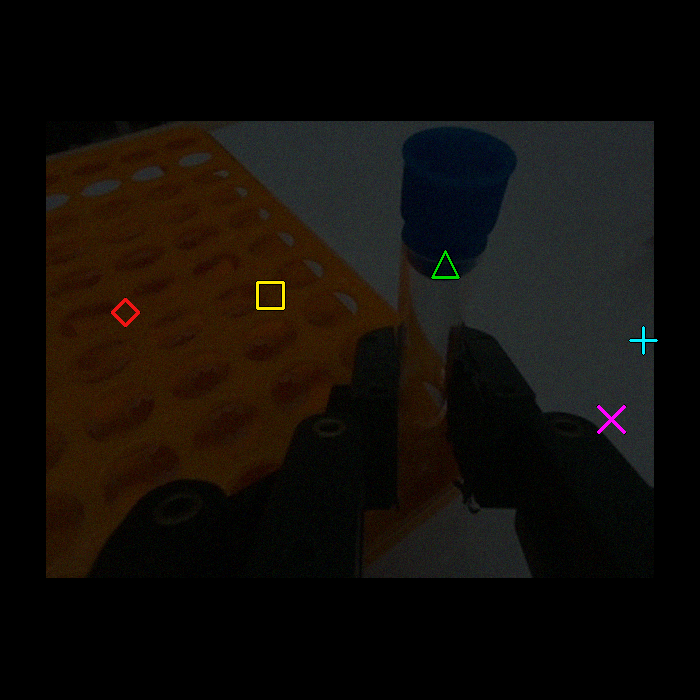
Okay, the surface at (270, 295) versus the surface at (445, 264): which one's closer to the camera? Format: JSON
{"value": "surface at (445, 264)"}
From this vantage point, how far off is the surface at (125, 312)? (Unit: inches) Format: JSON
{"value_in": 5.8}
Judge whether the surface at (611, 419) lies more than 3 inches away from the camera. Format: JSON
{"value": true}
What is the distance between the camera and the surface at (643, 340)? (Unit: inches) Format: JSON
{"value_in": 7.0}
